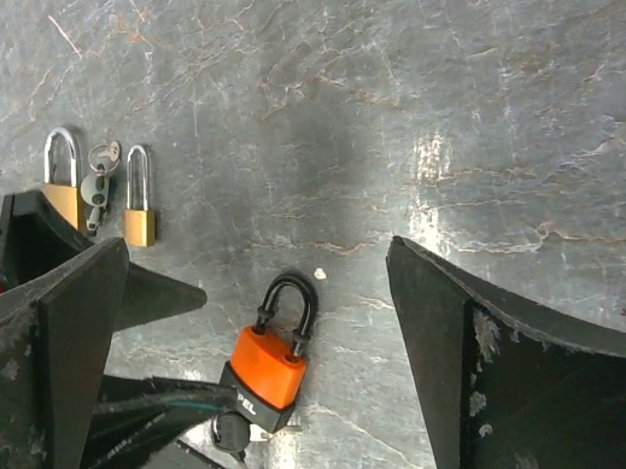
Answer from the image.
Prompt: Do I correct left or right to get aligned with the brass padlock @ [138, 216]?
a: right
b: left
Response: b

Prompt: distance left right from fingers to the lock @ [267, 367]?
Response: 0.4 centimetres to the right

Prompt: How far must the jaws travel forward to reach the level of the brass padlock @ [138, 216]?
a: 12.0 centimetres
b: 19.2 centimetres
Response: a

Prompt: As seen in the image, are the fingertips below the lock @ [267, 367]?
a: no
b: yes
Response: a

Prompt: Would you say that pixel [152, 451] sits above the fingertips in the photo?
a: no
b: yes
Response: a

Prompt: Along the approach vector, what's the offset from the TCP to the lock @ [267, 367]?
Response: 1.0 centimetres

